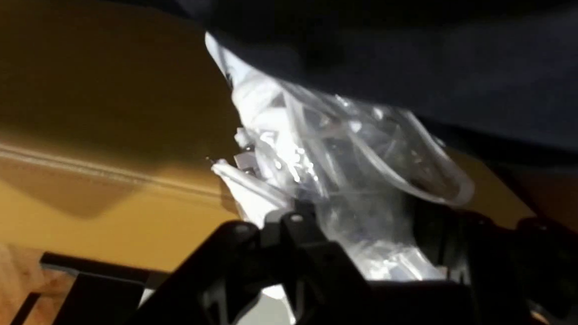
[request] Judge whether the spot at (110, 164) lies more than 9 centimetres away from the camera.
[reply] yes
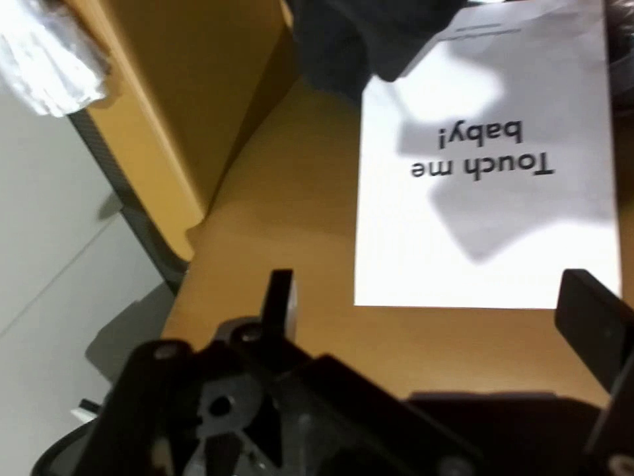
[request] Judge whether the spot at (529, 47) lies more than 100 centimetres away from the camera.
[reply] no
